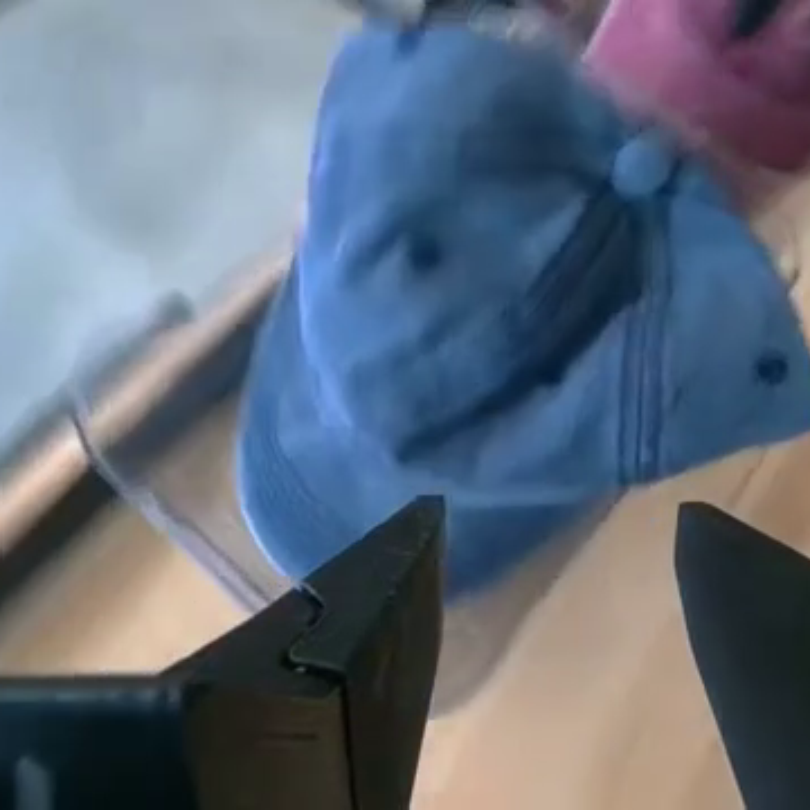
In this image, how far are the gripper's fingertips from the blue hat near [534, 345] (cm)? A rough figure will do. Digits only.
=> 11
